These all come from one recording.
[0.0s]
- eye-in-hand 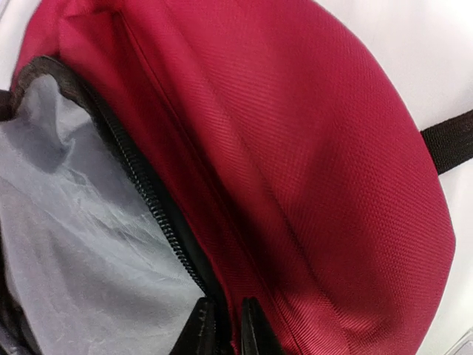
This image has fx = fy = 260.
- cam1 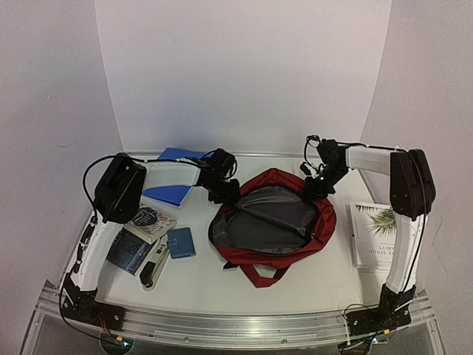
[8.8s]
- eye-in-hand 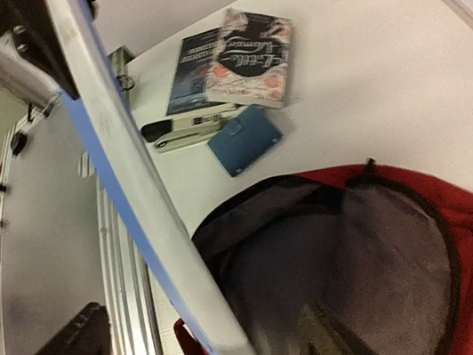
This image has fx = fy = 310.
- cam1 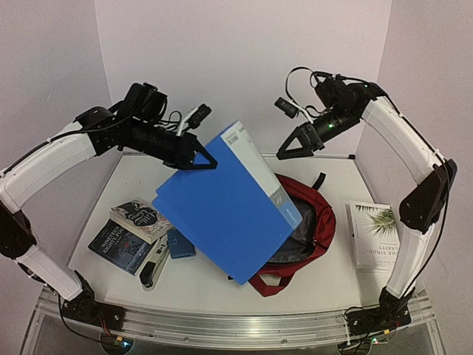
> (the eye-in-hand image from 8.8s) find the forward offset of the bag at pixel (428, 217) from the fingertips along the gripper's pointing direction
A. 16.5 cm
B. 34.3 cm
A
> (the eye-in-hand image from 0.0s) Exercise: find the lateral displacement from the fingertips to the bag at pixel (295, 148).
Right by 1.6 cm
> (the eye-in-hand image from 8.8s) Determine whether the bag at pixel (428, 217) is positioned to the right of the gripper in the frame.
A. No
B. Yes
B
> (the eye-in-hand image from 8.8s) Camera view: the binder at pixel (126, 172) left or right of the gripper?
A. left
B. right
A
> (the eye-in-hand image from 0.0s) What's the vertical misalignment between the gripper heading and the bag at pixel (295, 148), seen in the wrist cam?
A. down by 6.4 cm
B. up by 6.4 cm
B
